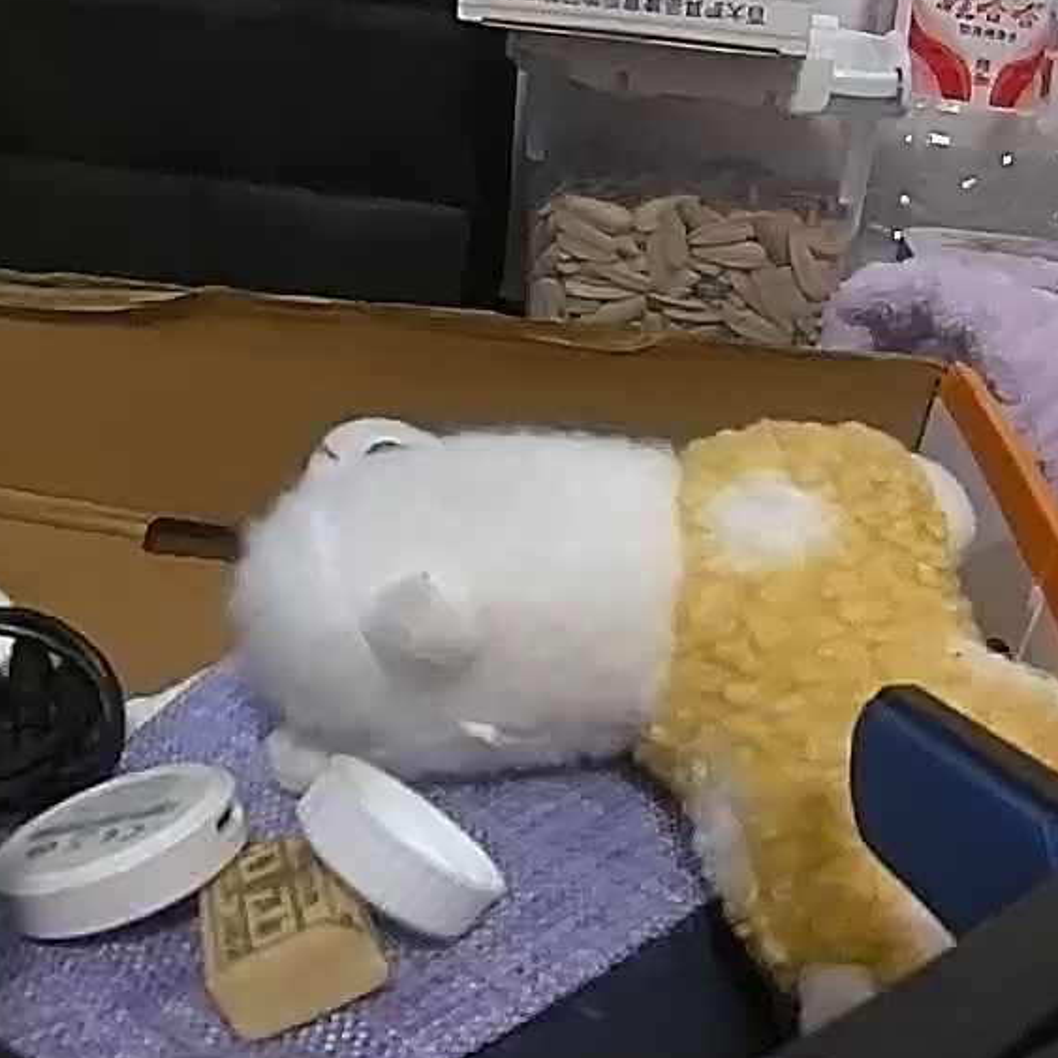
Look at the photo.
> Report the depth value at the white bottle cap seen at (374, 827).
17.9 cm
> I need the length of the white bottle cap seen at (374, 827).
2.9 cm
